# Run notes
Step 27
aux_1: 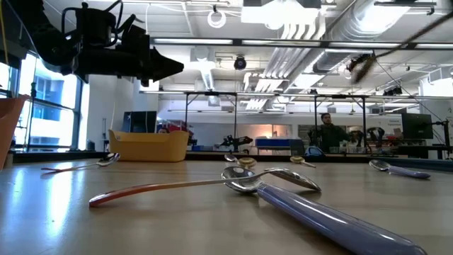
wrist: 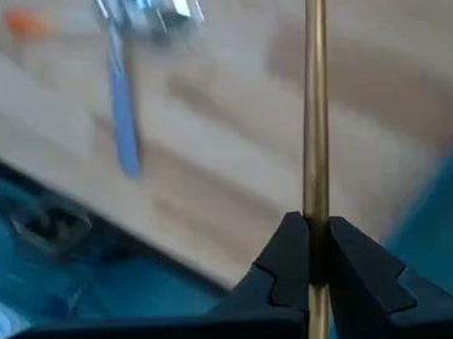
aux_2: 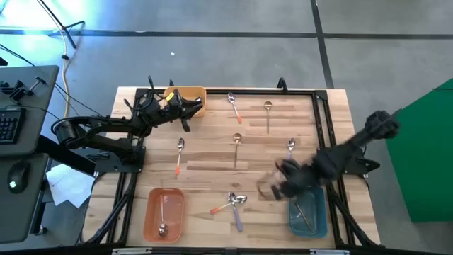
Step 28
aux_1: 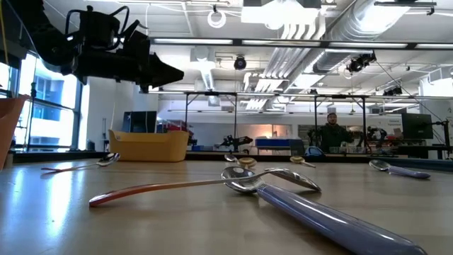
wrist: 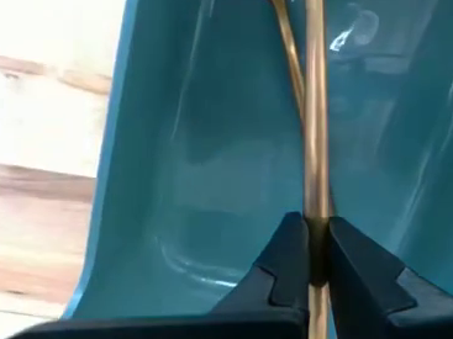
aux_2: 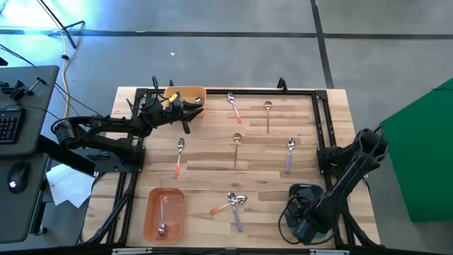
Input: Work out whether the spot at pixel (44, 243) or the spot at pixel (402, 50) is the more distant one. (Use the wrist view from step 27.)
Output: The spot at pixel (44, 243) sits farther back.
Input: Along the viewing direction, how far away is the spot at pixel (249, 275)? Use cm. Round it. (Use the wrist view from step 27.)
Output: Maybe 7 centimetres.
